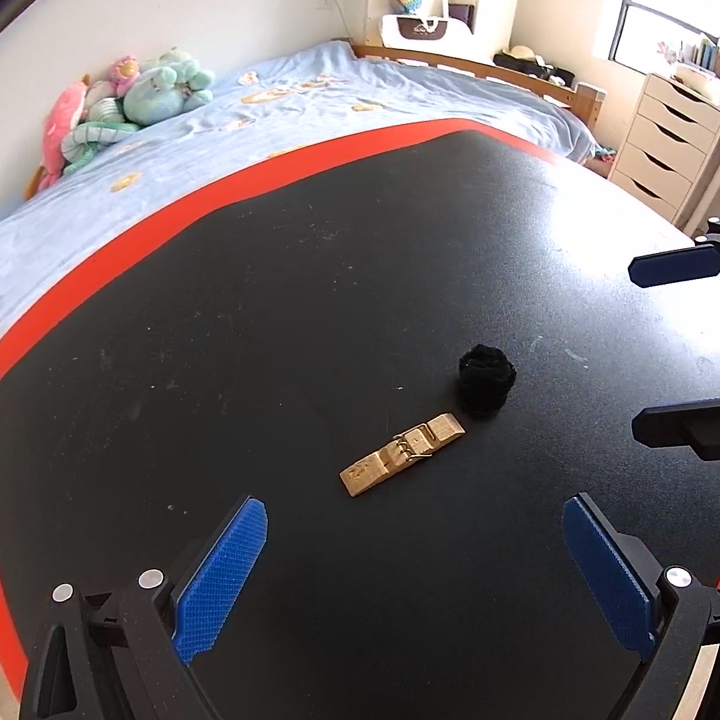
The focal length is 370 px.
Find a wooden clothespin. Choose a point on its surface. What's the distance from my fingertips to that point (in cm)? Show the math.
Where the fingertips would meet: at (414, 495), depth ≈ 13.1 cm
Wooden clothespin: at (415, 444), depth ≈ 16.1 cm
Forward = object depth - fingertip depth = 16.1 - 13.1 = 3.0 cm
Right of the fingertips ≈ 0.0 cm
Down from the fingertips ≈ -1.5 cm
Total distance = √(forward² + right² + down²) = √(3.0² + 0.0² + (-1.5)²) = 3.4 cm
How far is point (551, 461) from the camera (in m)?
0.170
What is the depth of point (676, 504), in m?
0.160
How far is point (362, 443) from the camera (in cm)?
16.7
